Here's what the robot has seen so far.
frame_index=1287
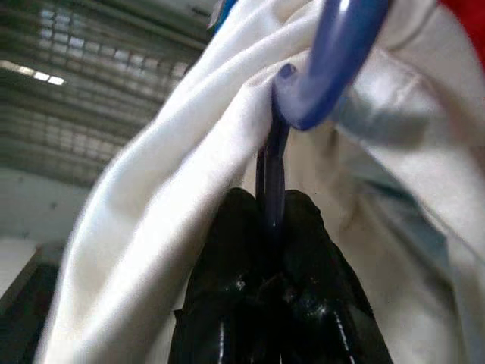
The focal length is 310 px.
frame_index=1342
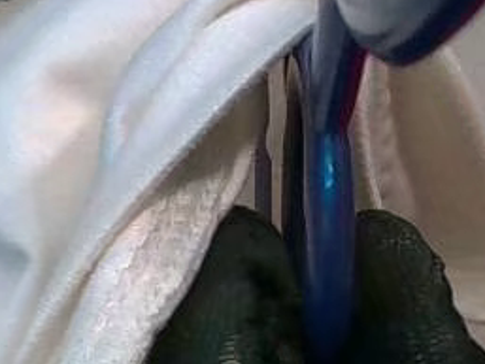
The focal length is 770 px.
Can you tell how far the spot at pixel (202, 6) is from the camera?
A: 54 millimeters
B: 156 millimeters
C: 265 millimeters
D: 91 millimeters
D
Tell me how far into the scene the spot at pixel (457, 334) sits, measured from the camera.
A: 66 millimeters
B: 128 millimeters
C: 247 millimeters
A
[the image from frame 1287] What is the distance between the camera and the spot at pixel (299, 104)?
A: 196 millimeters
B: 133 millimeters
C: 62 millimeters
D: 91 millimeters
C
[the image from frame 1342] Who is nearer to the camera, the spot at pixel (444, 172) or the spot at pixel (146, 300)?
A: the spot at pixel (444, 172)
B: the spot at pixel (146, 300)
B
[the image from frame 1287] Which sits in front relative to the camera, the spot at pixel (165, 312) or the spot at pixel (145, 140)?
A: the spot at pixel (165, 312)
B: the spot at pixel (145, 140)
A
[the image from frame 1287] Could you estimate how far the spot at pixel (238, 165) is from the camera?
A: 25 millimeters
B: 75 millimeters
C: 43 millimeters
B
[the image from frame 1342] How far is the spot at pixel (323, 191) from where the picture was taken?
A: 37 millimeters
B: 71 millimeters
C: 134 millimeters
B
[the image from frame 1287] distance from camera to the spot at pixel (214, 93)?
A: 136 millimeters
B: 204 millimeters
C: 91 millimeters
C
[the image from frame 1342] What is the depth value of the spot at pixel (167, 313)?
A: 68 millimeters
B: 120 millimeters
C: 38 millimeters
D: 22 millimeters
A
